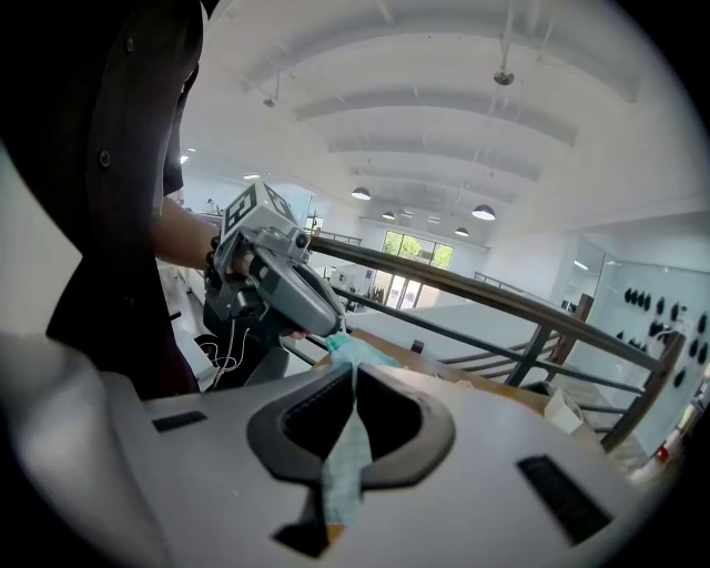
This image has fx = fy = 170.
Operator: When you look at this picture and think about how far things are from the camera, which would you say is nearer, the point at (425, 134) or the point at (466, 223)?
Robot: point at (425, 134)
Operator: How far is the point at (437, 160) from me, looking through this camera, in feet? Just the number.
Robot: 11.3
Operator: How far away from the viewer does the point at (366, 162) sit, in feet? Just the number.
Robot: 14.8
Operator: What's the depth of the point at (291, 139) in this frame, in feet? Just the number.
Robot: 11.5
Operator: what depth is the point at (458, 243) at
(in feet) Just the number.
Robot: 18.6
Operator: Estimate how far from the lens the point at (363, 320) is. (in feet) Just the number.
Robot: 8.4
